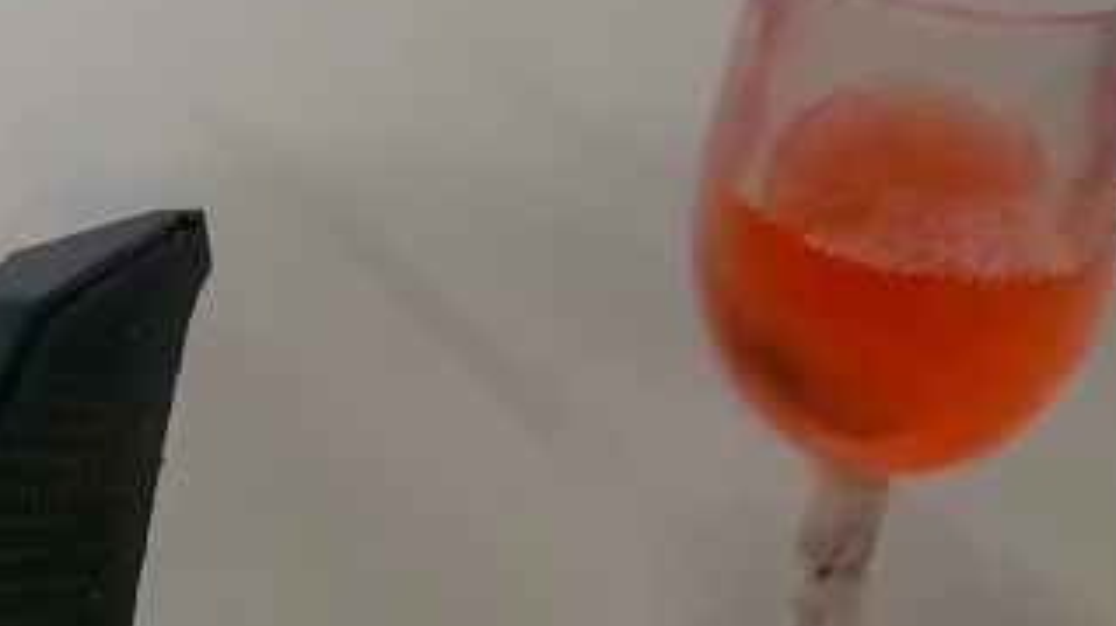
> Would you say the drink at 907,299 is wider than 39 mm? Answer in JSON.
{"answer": true}
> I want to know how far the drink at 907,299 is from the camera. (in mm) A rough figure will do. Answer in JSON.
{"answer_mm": 198}
